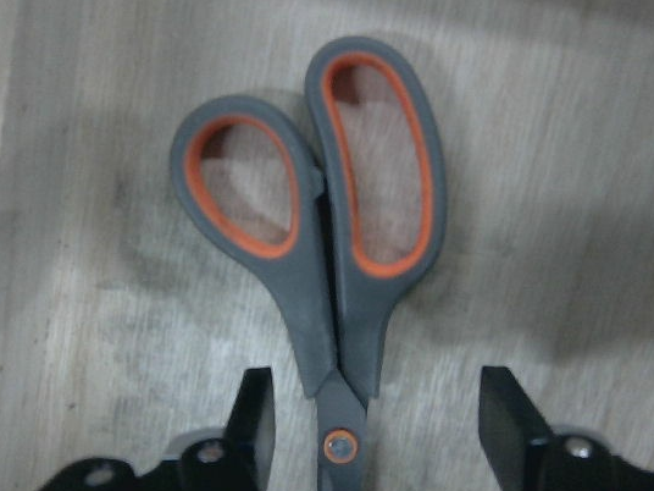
Query: please estimate depth for the spot at pixel 375,230
Result: 6.6 in
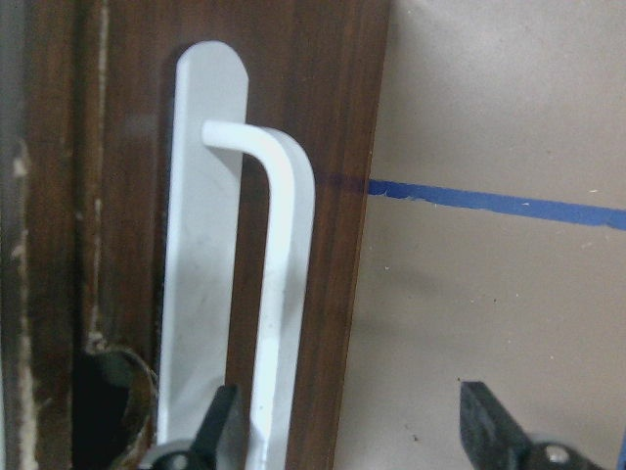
Query: please estimate depth for the spot at pixel 562,209
Result: 9.0 in
